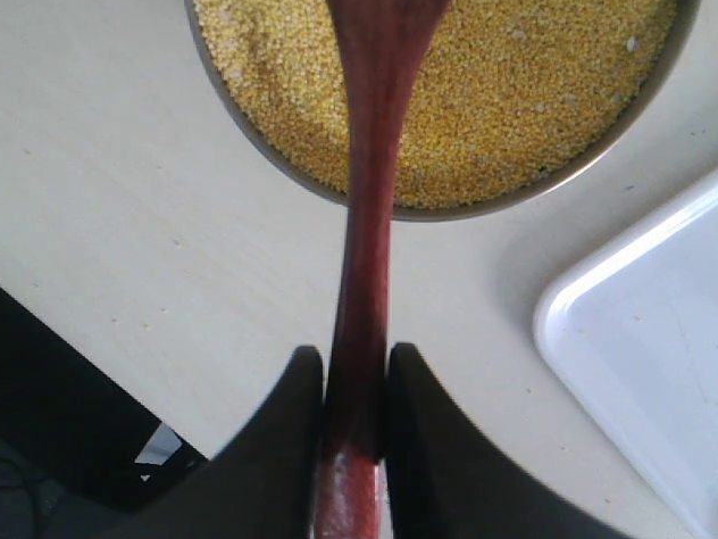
1. Need depth of point [368, 280] from the camera. Give it in mm. A rough figure will do. Write numbers in words.
one hundred five millimetres
2. Need depth of point [432, 92] from the camera. Give it in mm. A rough figure will do. Write numbers in words.
one hundred eighty-seven millimetres
3. Need depth of point [253, 106] from the camera. Give it in mm. A rough figure will do. Write numbers in words.
one hundred eighty-six millimetres
4. Need depth of point [403, 268] from the camera. Give it in mm. A rough figure will do. Write numbers in words.
two hundred sixty-eight millimetres
